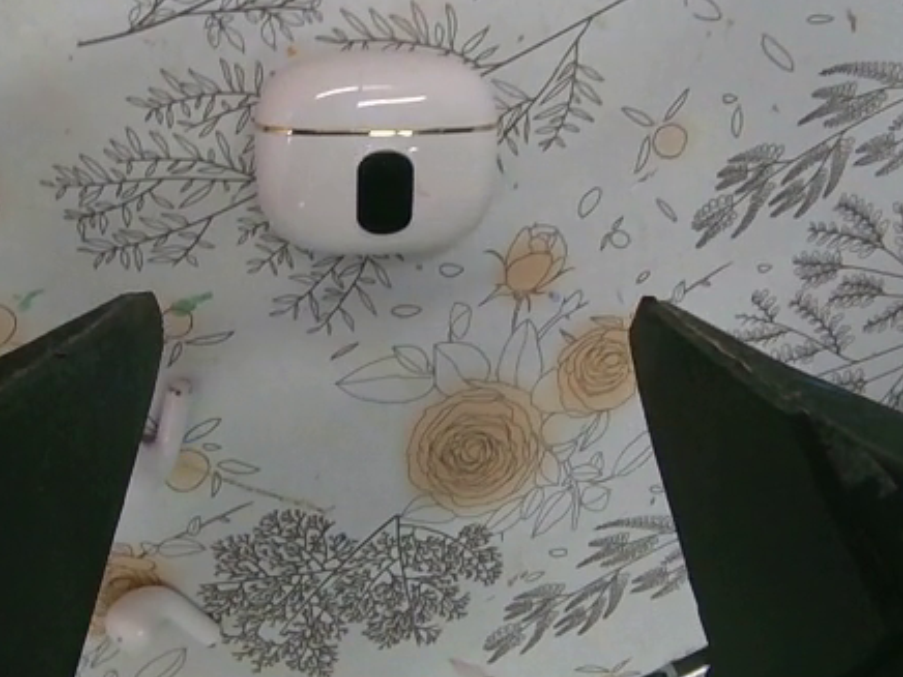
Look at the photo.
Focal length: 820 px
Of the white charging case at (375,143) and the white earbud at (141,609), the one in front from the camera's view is the white charging case.
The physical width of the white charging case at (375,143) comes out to 5.2 centimeters.
